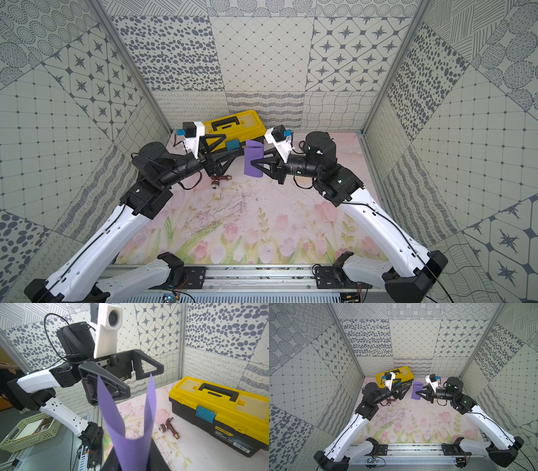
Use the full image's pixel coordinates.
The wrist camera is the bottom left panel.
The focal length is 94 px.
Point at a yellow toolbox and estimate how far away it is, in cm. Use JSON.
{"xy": [218, 407], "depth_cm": 36.3}
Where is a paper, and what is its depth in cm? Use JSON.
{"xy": [131, 441], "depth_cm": 4.7}
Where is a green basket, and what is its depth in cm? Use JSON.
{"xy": [28, 434], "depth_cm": 64.9}
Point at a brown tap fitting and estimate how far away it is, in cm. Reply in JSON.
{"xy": [168, 427], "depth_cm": 51.2}
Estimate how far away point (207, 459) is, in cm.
38.9
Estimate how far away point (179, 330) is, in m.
0.702
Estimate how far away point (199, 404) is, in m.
0.417
